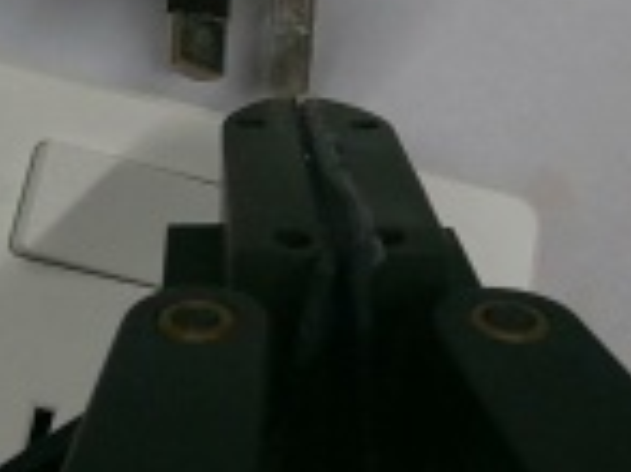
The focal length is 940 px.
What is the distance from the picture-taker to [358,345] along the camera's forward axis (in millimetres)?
80

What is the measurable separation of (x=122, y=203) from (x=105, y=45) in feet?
0.13

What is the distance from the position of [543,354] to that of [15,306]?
60mm

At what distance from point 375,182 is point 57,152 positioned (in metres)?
0.04

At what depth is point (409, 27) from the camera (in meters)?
0.15

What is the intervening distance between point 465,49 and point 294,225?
0.08 metres

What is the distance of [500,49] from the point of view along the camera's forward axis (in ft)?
0.50

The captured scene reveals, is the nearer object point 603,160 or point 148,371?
point 148,371

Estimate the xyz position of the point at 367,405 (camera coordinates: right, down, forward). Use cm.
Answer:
(0.4, 1.4, 8.1)

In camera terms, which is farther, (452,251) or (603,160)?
(603,160)

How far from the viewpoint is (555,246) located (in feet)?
0.49

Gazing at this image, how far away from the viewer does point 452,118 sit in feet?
0.48

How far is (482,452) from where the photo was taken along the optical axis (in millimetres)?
67

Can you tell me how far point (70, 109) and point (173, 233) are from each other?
30 millimetres

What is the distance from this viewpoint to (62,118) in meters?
0.11

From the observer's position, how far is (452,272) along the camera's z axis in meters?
0.08

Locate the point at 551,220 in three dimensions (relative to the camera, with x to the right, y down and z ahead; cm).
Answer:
(3.6, -0.3, 14.9)

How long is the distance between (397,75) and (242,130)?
51 millimetres

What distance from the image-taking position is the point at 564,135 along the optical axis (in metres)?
0.15

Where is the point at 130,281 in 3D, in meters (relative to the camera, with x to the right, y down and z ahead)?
(-0.022, 0.005, 0.107)
